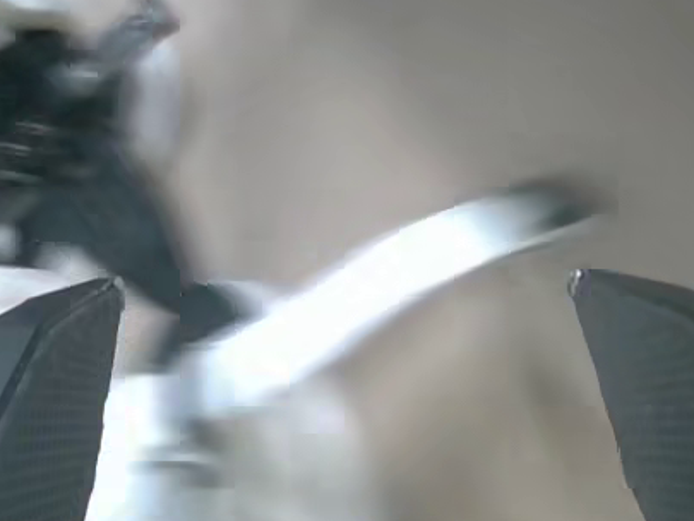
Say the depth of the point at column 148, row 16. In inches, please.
about 7.5 inches
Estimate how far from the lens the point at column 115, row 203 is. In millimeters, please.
about 198 millimeters
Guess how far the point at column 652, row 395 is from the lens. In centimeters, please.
about 8.7 centimeters
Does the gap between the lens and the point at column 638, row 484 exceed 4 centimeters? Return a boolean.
true
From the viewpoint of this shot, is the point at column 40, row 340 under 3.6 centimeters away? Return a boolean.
false
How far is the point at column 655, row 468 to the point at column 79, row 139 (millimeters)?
about 168 millimeters
